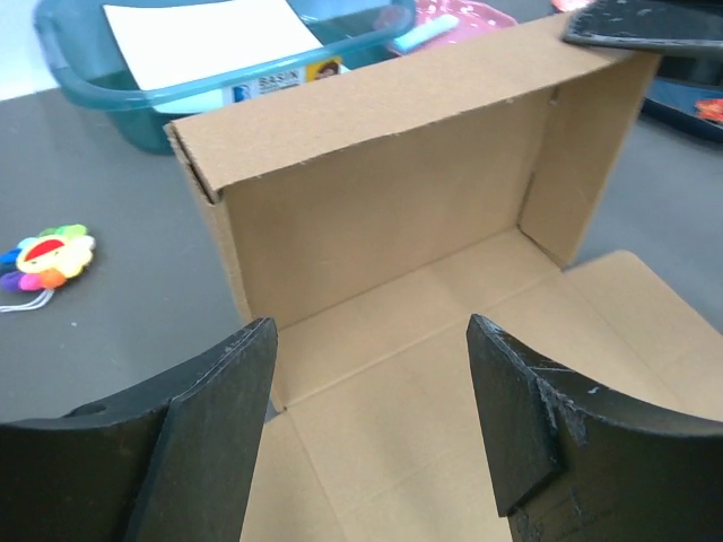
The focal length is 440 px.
### Suppose the flower toy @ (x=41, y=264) stays put and the gripper edges left from the camera's view. Does the gap between them shrink?
A: no
B: yes
B: yes

### If this photo were printed as a transparency, would the flower toy appear on the left or right when viewed face-up?
A: right
B: left
B: left

